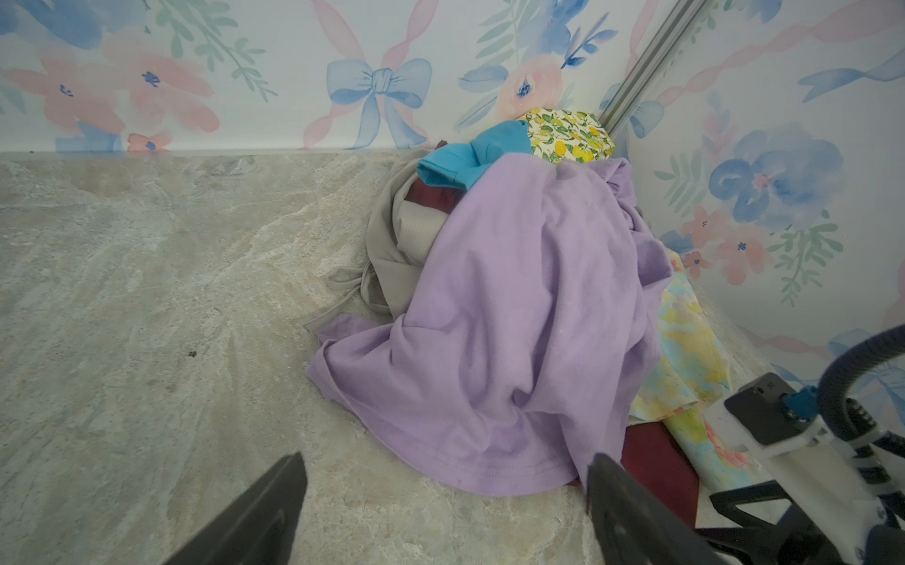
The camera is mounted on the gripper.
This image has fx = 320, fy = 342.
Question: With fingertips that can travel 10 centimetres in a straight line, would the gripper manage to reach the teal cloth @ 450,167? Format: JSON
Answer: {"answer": false}

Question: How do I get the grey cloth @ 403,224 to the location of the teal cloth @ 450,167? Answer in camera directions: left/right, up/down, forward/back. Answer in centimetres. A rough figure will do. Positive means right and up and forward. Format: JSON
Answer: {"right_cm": 4, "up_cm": 5, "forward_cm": 3}

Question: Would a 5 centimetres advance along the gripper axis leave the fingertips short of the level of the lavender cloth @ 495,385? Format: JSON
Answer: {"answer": true}

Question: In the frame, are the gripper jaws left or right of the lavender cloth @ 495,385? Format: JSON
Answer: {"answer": "left"}

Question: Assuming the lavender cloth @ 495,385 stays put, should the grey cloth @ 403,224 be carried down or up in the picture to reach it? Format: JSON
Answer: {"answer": "down"}

